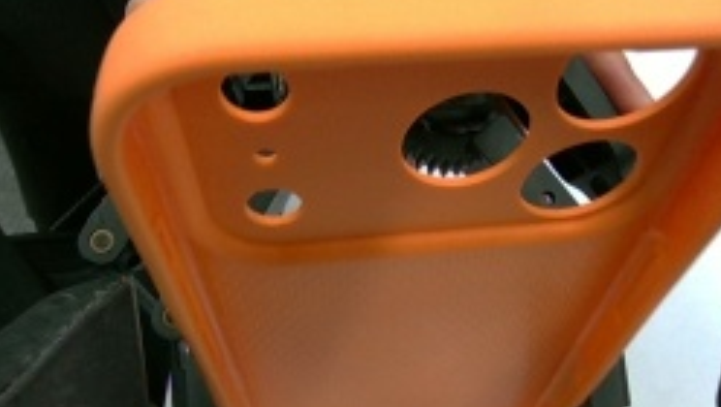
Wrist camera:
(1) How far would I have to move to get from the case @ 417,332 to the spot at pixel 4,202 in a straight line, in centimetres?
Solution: 119.5 cm
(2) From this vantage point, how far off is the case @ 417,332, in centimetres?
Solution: 10.8 cm
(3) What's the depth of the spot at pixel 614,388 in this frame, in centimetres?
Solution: 13.2 cm
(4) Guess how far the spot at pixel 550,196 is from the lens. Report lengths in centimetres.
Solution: 13.7 cm
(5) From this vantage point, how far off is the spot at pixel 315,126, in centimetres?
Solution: 6.0 cm
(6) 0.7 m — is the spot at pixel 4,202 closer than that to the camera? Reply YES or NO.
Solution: NO
